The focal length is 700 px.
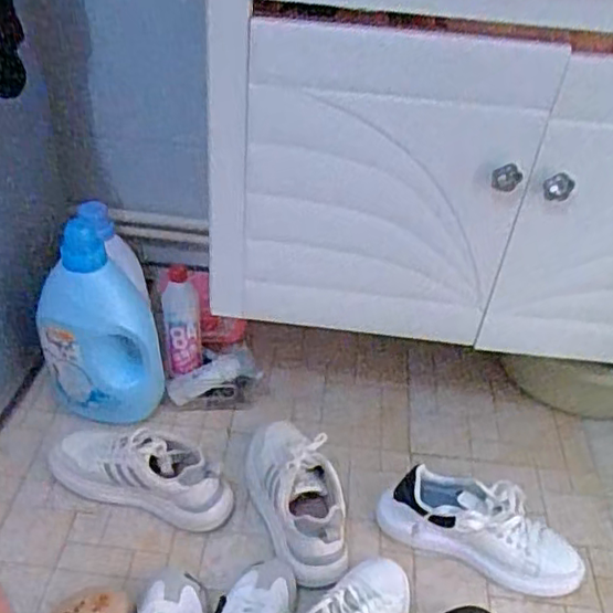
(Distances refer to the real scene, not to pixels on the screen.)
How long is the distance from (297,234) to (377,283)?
13.2 cm

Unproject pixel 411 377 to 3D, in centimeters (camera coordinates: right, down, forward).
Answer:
(18.0, 12.5, 121.6)

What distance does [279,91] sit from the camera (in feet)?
2.775

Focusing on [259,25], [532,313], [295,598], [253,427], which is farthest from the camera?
[253,427]

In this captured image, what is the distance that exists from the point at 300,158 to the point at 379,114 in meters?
0.113

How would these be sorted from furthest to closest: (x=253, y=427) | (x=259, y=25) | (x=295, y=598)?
(x=253, y=427) > (x=295, y=598) > (x=259, y=25)

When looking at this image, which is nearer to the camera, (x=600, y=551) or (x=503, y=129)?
(x=503, y=129)

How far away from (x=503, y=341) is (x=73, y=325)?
637mm

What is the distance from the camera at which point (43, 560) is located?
36.41 inches

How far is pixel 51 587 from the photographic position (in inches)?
34.77

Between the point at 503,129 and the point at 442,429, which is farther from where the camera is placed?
the point at 442,429

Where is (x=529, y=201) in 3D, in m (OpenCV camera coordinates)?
(0.265, -0.121, 0.887)

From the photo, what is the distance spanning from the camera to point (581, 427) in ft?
3.942

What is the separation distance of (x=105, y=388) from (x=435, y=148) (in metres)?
0.609

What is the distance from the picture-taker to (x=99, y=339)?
41.49 inches

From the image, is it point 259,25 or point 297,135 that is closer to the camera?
point 259,25

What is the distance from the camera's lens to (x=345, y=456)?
1.159 meters

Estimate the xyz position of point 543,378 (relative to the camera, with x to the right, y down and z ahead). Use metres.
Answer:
(0.381, 0.119, 1.148)

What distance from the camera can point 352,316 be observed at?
3.413 feet

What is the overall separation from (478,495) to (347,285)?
0.347 m

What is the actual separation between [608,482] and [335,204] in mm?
628

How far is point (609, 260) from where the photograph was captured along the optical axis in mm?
940

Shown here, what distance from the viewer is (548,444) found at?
116.7 centimetres
